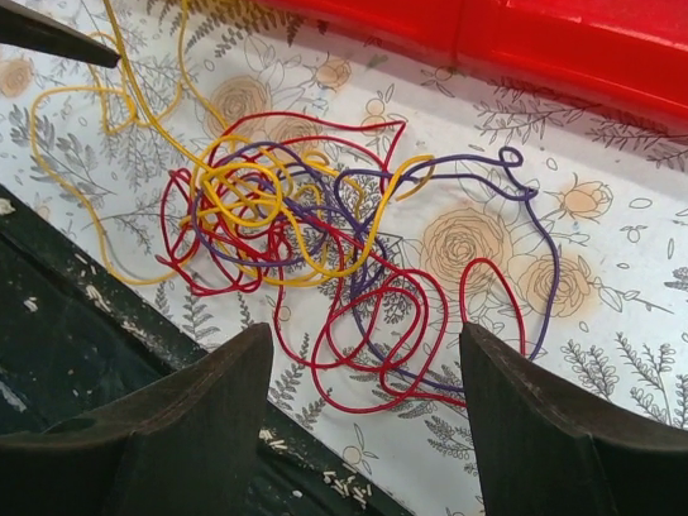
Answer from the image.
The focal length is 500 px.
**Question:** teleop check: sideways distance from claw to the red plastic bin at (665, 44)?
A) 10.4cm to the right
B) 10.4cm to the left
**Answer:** A

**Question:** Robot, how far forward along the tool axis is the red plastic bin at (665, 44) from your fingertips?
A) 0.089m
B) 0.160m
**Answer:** A

